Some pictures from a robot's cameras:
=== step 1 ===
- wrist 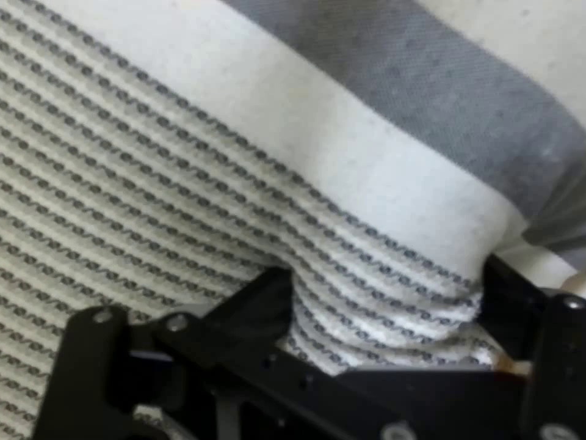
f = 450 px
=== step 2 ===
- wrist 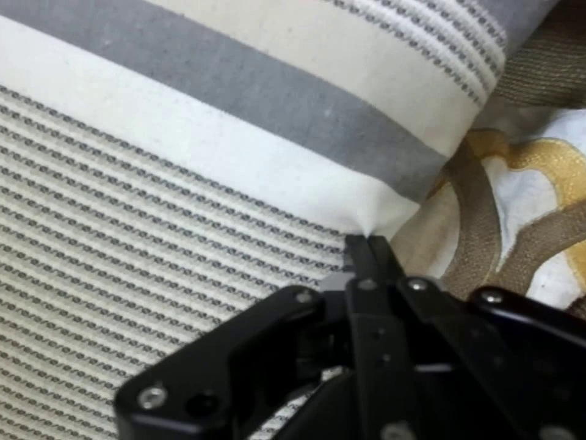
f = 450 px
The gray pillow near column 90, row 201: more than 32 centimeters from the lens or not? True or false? False.
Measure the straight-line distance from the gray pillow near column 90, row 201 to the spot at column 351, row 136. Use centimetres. 10.6
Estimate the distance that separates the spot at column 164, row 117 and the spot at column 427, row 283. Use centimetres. 11.0
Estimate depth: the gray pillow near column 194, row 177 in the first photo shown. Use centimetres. 12.5
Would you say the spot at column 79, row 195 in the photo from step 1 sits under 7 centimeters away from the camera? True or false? False.
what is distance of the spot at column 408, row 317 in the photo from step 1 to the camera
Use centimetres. 12.6
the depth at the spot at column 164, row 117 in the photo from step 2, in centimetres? 16.6
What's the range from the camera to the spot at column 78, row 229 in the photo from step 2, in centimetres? 18.0
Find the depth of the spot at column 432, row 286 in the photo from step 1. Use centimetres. 12.3
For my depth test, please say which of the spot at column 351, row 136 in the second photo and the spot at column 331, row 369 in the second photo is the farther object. spot at column 351, row 136 in the second photo
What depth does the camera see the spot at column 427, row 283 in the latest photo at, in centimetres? 12.9
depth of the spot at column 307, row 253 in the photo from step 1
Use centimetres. 12.6
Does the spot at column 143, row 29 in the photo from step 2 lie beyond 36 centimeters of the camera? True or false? False.
